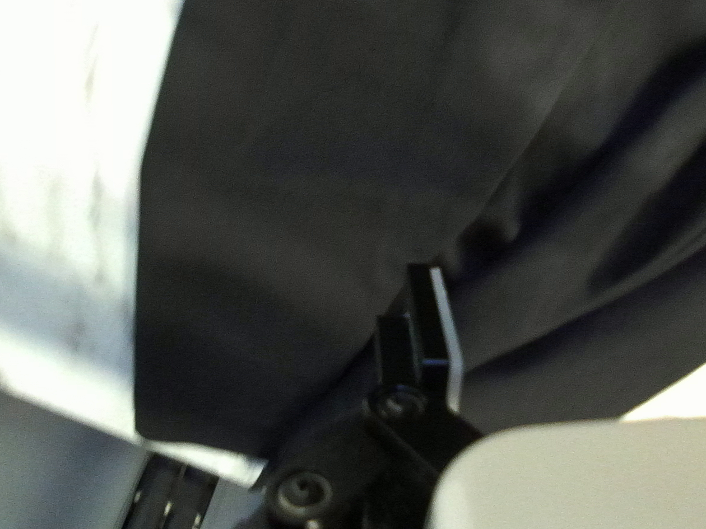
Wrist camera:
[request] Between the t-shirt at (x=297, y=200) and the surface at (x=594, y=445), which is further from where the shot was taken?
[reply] The t-shirt at (x=297, y=200) is deeper.
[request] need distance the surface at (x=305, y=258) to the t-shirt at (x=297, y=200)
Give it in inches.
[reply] Looks like 1.1 inches.
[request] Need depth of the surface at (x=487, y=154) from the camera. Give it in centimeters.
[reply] About 18.0 centimeters.
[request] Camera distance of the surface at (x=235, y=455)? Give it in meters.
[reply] The surface at (x=235, y=455) sits about 0.402 meters away.
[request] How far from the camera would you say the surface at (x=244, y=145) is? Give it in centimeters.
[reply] About 20.9 centimeters from the camera.
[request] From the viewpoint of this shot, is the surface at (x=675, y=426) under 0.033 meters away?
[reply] No.
